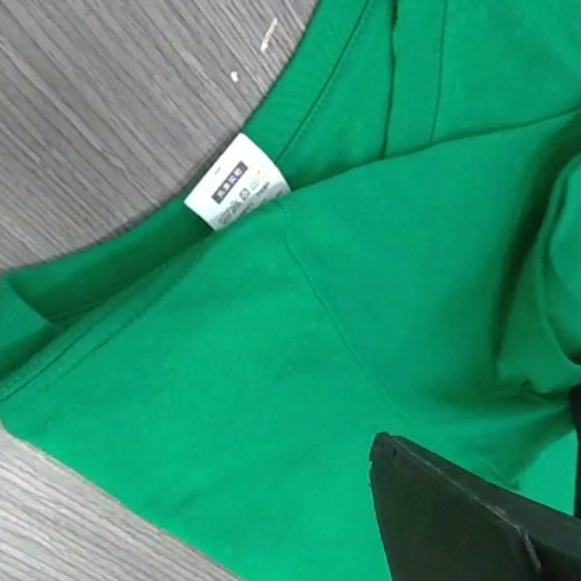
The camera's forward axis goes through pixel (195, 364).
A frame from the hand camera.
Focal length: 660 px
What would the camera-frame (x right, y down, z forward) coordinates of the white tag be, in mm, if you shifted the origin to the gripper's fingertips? [20, -80, 71]
